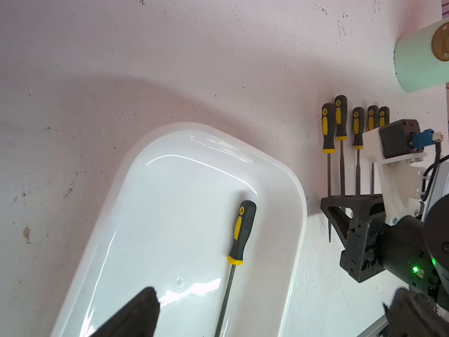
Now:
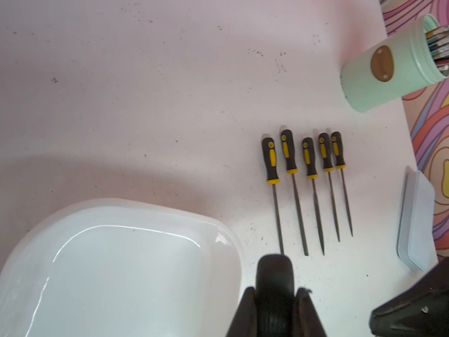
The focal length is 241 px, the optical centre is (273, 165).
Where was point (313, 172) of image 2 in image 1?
[359, 143]
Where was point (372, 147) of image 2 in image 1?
hidden
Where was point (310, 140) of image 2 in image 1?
[361, 110]
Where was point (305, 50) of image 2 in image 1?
[365, 16]
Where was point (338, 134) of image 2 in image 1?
[386, 109]
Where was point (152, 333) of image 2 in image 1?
[210, 265]
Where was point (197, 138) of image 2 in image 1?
[261, 88]
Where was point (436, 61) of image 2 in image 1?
out of view
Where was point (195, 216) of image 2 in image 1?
[270, 158]
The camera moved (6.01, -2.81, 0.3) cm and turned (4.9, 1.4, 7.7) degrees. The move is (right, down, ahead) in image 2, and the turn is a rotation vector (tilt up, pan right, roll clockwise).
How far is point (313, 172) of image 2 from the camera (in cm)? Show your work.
Same point in image 1: (359, 143)
Lens distortion: small
With the camera's turn undone = (359, 143) rotated by (-4.9, -1.4, -7.7) degrees = (350, 153)
Parallax in x = 350 − 313 = 37 px
Pixels from centre = 350 − 273 = 77 px
Depth = (focal length × move right − pixels from centre × move ahead) / parallax = (241 × 6.01 − 77 × 0.3) / 37 = (1448.41 − 23.1) / 37 = 1425.31 / 37 = 38.5 cm
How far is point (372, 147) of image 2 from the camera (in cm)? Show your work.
Same point in image 1: hidden, so can't triangulate
Depth ≈ 51.6 cm
